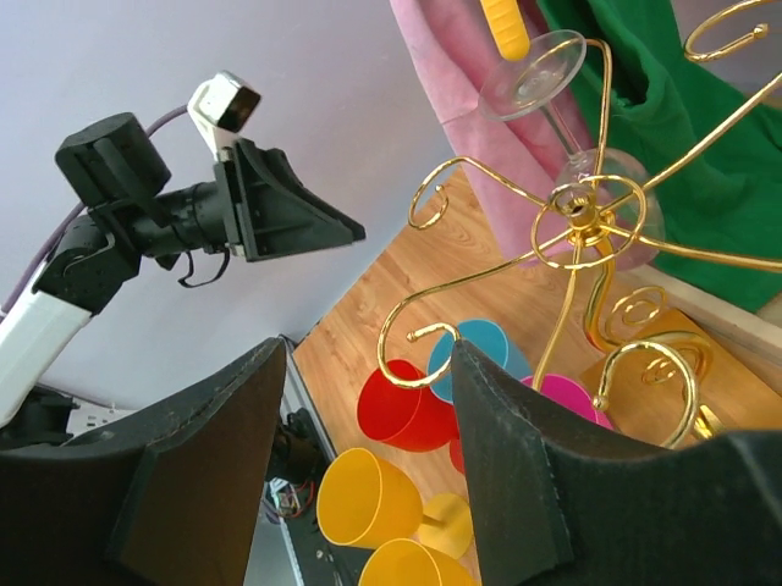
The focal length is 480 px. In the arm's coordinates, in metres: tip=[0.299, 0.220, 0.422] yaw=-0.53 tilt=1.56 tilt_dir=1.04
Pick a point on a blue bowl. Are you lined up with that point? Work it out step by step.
Blue bowl: pixel (482, 332)
Going straight down, the gripper lands at: (662, 557)
Error right in the picture ~ -0.068 m
Error up in the picture ~ 0.178 m
Picture right, in the arm's axes = (cos(yaw), sin(yaw)) = (cos(-0.53), sin(-0.53)) = (0.863, -0.506)
Picture up, in the arm's axes = (-sin(yaw), cos(yaw)) = (0.506, 0.863)
Move = error right * picture right + error up * picture up = -0.068 * (0.863, -0.506) + 0.178 * (0.506, 0.863) = (0.031, 0.188) m
New position = tip + move = (0.299, 0.220) + (0.031, 0.188) = (0.330, 0.408) m
Distance to move = sqrt(0.031**2 + 0.188**2) = 0.191 m
Lined up (within 0.02 m)? 0.191 >= 0.02, so no
